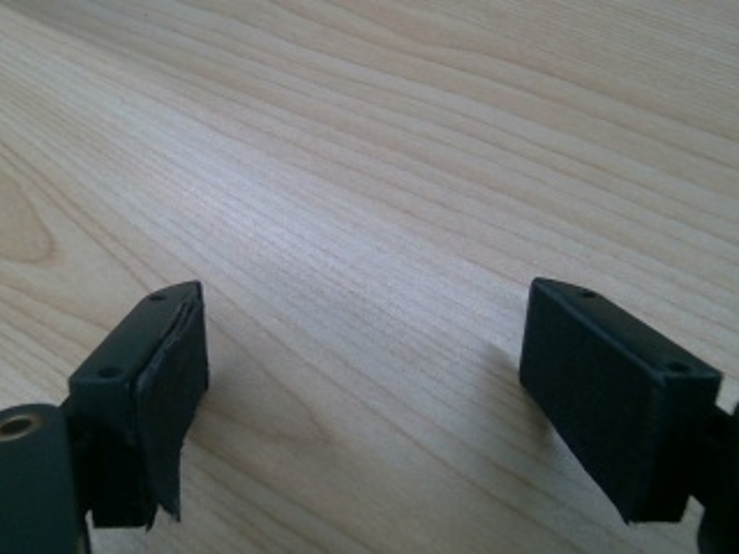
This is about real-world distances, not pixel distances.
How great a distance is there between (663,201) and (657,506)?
0.309ft

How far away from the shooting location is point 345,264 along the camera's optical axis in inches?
4.76

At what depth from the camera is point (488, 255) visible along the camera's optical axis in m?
0.126

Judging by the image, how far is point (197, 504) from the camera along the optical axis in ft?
0.301

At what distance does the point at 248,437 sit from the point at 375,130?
0.297 feet

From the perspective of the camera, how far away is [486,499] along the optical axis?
3.84 inches

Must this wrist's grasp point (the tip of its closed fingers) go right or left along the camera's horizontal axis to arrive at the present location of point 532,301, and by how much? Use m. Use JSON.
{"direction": "right", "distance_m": 0.030}

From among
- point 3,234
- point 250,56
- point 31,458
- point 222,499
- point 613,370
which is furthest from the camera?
point 250,56

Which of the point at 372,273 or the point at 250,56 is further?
the point at 250,56

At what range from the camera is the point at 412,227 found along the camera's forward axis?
0.419 ft

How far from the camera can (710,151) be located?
0.149 meters

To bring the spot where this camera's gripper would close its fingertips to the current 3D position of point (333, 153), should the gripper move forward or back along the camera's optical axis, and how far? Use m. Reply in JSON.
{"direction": "forward", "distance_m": 0.026}

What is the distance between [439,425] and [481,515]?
18 mm

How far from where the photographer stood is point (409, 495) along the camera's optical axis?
97 millimetres

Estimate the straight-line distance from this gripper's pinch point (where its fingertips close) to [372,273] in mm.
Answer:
11

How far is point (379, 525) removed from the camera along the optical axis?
0.093 metres

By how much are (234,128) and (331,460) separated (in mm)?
95

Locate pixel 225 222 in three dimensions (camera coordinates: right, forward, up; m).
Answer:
(-0.037, 0.124, 0.014)

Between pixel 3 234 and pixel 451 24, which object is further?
pixel 451 24

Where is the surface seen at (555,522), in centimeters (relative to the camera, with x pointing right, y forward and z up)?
(3.4, 9.7, -4.6)

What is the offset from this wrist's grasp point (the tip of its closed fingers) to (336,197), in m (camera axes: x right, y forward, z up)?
(-0.007, 0.018, 0.027)

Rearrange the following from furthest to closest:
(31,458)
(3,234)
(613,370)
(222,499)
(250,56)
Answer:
(250,56) > (3,234) > (222,499) > (613,370) > (31,458)

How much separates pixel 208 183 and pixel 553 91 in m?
0.107

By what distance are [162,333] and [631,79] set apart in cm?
16.0

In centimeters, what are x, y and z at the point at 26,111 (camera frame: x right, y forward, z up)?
(-10.1, 13.9, 4.9)

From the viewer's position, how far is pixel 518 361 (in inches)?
4.44
